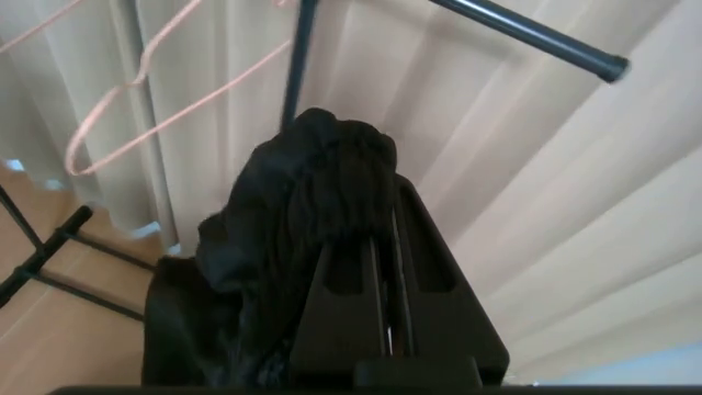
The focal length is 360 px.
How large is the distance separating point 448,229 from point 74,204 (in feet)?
4.478

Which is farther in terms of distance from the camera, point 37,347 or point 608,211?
point 37,347

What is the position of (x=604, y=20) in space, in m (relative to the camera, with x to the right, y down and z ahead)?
(0.325, -0.226, 0.453)

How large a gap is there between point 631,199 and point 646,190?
0.028m

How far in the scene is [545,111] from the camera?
1.833 ft

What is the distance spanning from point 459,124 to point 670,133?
0.985 feet

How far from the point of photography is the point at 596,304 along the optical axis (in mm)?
861

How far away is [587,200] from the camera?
0.655 meters

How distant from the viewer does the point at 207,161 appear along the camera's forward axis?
960mm

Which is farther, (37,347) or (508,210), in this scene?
(37,347)

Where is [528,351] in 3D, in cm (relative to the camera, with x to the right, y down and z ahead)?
(56.6, 49.0, 113.1)

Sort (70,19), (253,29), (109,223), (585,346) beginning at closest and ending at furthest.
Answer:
1. (253,29)
2. (70,19)
3. (585,346)
4. (109,223)

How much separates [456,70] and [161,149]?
71.5 centimetres

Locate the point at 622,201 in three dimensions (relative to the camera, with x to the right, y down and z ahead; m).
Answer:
(0.484, 0.007, 0.631)

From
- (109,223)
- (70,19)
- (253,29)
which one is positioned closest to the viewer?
(253,29)

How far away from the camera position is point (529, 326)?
3.384 feet

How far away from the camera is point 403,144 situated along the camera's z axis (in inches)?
28.02

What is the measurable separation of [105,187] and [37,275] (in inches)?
14.74

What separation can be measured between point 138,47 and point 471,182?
2.352ft

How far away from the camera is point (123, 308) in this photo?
1154mm

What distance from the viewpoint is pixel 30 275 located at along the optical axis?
1.131m

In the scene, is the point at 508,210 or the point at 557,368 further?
the point at 557,368

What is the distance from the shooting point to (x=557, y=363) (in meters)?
1.128
